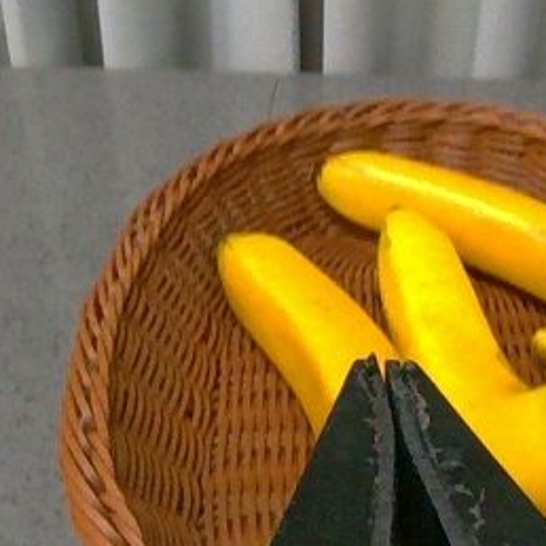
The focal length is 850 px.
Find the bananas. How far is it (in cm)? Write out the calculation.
Position in the image: (506, 231)
Endpoints: (485, 274), (522, 193)
Apparent span = √((522 − 485)² + (274 − 193)²) = 89 px
Physical span ≈ 4.1 cm
Depth = focal length × physical span ÷ apparent span = 850 × 4.1 ÷ 89 = 39.2 cm
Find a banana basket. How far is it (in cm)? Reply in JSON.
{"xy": [117, 453], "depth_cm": 26.3}
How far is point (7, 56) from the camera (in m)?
0.698
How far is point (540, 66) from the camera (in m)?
0.656
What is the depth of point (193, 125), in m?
0.573
